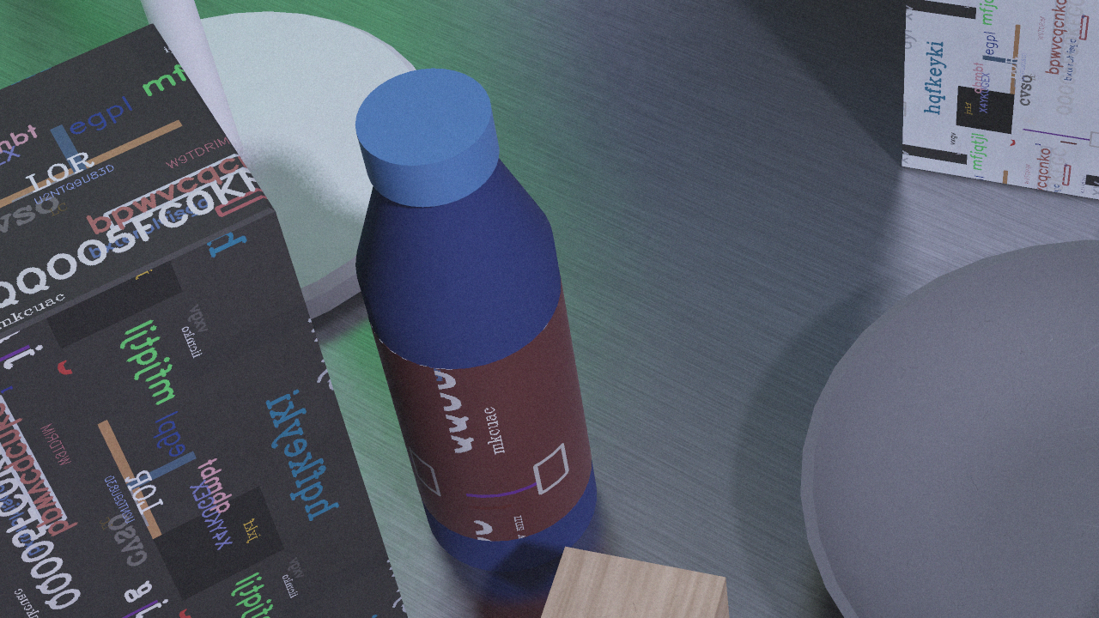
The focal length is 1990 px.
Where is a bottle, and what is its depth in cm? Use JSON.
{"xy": [471, 327], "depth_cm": 45.3}
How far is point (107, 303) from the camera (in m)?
0.386
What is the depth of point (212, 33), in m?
0.664
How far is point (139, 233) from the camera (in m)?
0.391
